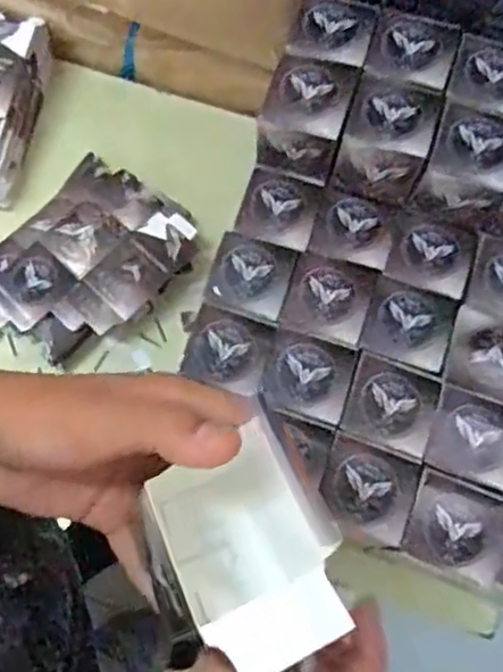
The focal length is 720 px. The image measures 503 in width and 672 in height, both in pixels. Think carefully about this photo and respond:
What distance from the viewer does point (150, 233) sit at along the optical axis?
25.83 inches

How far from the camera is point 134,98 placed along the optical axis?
0.742m

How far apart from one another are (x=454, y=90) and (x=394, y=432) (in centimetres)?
24.6

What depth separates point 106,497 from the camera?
0.359 m

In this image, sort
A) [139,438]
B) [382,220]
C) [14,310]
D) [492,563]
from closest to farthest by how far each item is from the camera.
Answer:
[139,438], [492,563], [382,220], [14,310]

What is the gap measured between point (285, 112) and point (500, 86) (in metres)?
0.155

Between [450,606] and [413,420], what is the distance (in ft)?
0.621

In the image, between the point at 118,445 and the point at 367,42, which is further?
the point at 367,42

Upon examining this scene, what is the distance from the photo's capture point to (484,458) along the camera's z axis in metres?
0.511

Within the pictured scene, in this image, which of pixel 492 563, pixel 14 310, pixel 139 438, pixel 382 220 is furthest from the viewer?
pixel 14 310

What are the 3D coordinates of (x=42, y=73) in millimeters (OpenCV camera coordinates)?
(-214, -268, 697)

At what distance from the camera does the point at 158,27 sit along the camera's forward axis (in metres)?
0.665

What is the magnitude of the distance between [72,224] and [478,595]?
458 mm

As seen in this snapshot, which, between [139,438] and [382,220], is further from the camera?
[382,220]

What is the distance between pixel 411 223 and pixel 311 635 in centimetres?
34.8

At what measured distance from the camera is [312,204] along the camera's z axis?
55.9 centimetres

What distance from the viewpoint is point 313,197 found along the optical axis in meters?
0.560

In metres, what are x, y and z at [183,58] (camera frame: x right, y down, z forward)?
(-0.070, -0.286, 0.712)

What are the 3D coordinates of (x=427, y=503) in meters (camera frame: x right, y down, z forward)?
(0.115, 0.108, 0.504)

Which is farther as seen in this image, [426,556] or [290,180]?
[290,180]

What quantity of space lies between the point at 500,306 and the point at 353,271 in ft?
0.355

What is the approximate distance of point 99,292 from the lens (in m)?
0.625

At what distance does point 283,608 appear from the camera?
0.294 m
